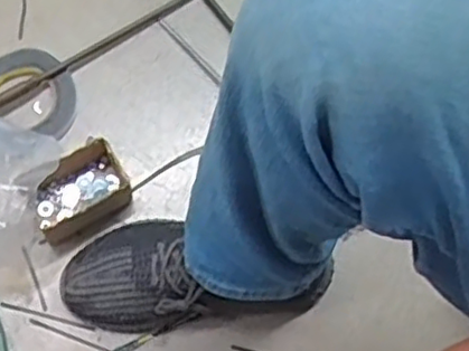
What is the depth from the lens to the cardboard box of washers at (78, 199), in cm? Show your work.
Opposite edges: (39, 228), (126, 174)
True span across the line of sight: about 11.2 cm
Span in pixels = sqrt((126 - 39)^2 + (228 - 174)^2) = 102 px
Focal length: about 730 px
Distance = focal length * true span / span in pixels = 730 * 11.2 / 102 = 80.2 cm
